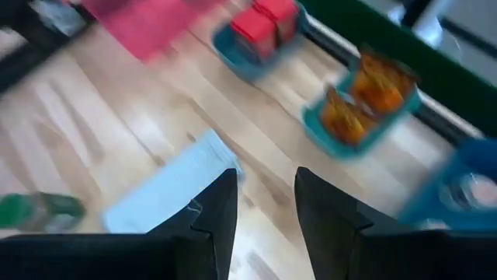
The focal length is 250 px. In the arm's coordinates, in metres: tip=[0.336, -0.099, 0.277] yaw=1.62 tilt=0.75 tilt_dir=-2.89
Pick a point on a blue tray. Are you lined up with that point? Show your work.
Blue tray: at (249, 70)
Going straight down, the gripper lands at: (290, 221)
Gap right in the image: about -0.050 m
Gap up in the image: about 0.228 m
Image right, in the arm's axes = (cos(yaw), sin(yaw)) = (cos(1.62), sin(1.62)) = (-0.049, 0.999)
Image up, in the arm's axes = (-sin(yaw), cos(yaw)) = (-0.999, -0.049)
Move = gap right * image right + gap up * image up = -0.050 * (-0.049, 0.999) + 0.228 * (-0.999, -0.049) = (-0.225, -0.061) m
Goal = tip + move = (0.336, -0.099) + (-0.225, -0.061) = (0.111, -0.160) m
Length of the move = sqrt((-0.225)^2 + (-0.061)^2) = 0.233 m
Lined up (within 0.02 m)? 0.233 >= 0.02, so no
